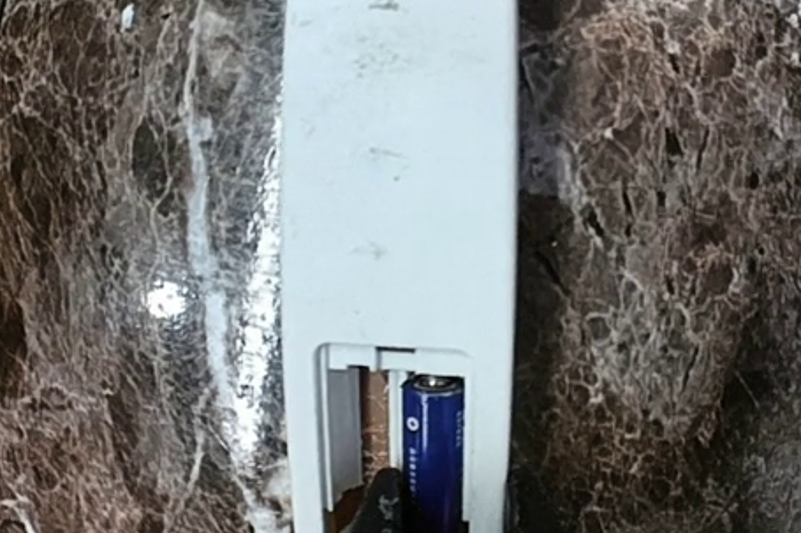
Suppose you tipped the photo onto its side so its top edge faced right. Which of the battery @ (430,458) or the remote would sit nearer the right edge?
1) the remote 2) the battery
1
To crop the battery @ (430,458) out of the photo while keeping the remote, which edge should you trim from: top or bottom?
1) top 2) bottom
2
